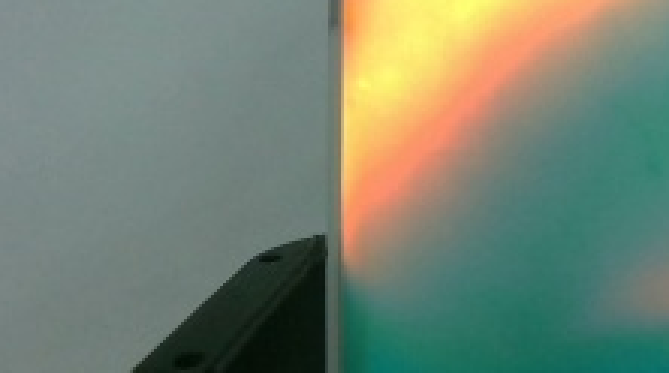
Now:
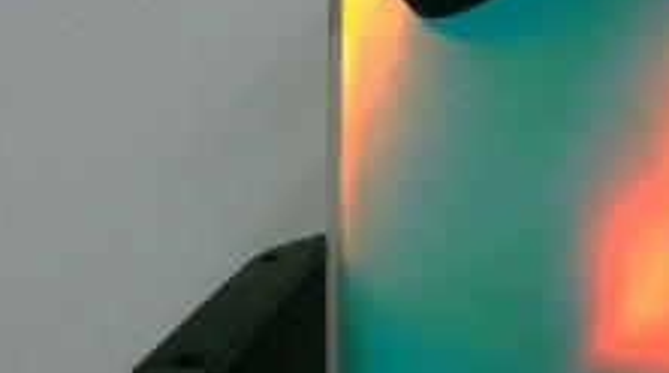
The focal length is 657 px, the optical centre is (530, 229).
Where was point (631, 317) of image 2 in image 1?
moved
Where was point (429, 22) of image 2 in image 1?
moved
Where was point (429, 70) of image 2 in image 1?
moved
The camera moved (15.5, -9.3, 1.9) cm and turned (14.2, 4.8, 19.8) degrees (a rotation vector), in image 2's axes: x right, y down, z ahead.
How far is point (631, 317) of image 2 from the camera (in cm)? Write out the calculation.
Same point in image 1: it moved, so can't triangulate
Depth: about 7.7 cm
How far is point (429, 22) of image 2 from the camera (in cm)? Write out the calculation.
Same point in image 1: it moved, so can't triangulate
Depth: about 8.0 cm
